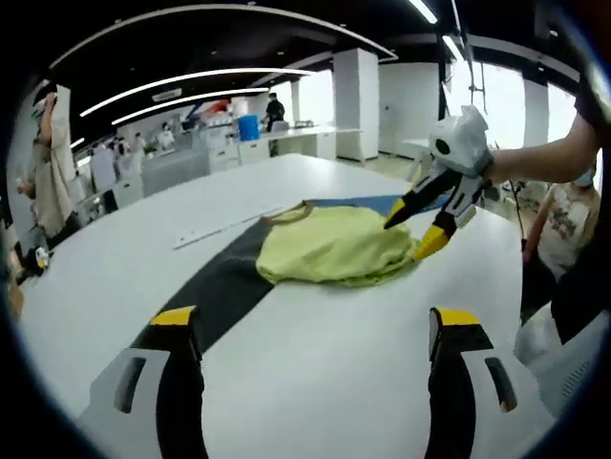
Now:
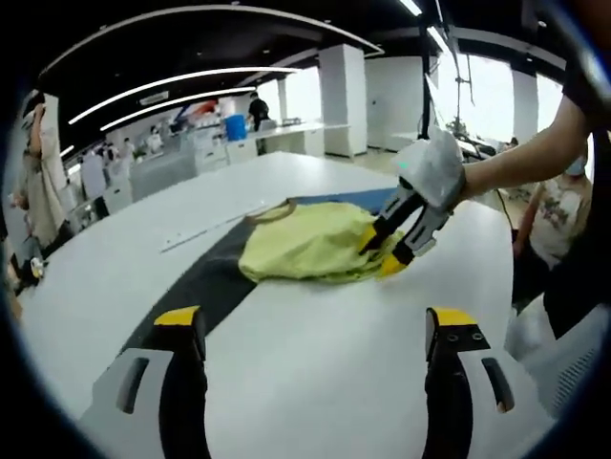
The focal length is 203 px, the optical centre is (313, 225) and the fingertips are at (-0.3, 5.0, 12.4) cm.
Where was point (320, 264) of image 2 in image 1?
[339, 268]
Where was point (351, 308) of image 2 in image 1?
[369, 312]
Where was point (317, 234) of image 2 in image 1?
[335, 238]
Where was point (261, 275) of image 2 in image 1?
[279, 277]
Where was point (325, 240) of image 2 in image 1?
[344, 244]
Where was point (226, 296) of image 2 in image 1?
[242, 297]
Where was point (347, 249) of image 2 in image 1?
[366, 252]
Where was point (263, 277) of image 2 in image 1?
[282, 279]
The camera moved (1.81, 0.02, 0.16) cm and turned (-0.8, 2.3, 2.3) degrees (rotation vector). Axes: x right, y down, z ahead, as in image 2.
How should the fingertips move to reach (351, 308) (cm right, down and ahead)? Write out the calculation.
Match in image 1: (369, 312)
Lens distortion: too large to triangulate
Depth ~ 24.0 cm
Right of the camera ~ 4.9 cm
Down from the camera ~ 10.6 cm
From the fingertips = (right, down, depth) - fingertips = (4.9, 10.6, 24.0) - (-0.3, 5.0, 12.4) = (5.2, 5.6, 11.6) cm
If I closed now, would that point be between the fingertips? no
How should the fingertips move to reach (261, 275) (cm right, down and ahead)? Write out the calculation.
Match in image 1: (279, 277)
Lens distortion: too large to triangulate
Depth ~ 29.0 cm
Right of the camera ~ -7.8 cm
Down from the camera ~ 7.6 cm
From the fingertips = (right, down, depth) - fingertips = (-7.8, 7.6, 29.0) - (-0.3, 5.0, 12.4) = (-7.5, 2.6, 16.6) cm
If I closed now, would that point be between the fingertips? no
